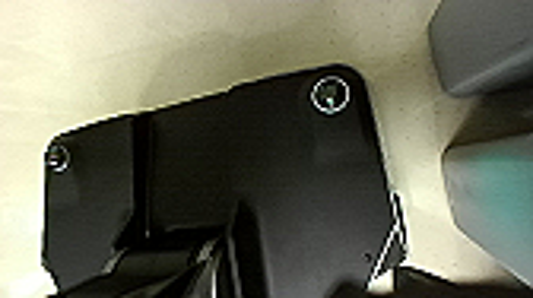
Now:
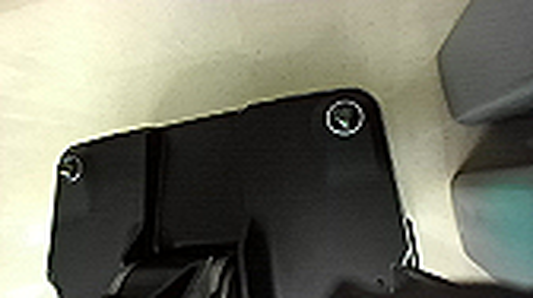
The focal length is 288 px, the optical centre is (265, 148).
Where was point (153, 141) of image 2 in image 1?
[141, 126]
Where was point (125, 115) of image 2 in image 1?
[113, 101]
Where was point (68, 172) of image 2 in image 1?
[56, 163]
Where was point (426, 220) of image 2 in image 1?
[417, 194]
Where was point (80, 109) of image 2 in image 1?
[67, 97]
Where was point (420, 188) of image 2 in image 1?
[410, 163]
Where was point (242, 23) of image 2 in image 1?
[228, 1]
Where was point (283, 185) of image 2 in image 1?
[271, 166]
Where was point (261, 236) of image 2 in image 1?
[250, 217]
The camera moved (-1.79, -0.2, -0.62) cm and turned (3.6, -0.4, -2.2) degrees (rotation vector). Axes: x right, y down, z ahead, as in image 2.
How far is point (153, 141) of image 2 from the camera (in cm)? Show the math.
Match in image 1: (141, 126)
Lens distortion: small
With the camera's turn undone = (141, 126) rotated by (-3.6, 0.4, 2.2) degrees = (144, 140)
Shift in x = 144 - 153 = -9 px, too small to triangulate
Depth ≈ 55.9 cm
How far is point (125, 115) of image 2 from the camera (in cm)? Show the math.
Match in image 1: (113, 101)
Lens distortion: small
With the camera's turn undone = (113, 101) rotated by (-3.6, 0.4, 2.2) degrees = (118, 114)
Shift in x = 118 - 125 = -7 px, too small to triangulate
Depth ≈ 90.4 cm
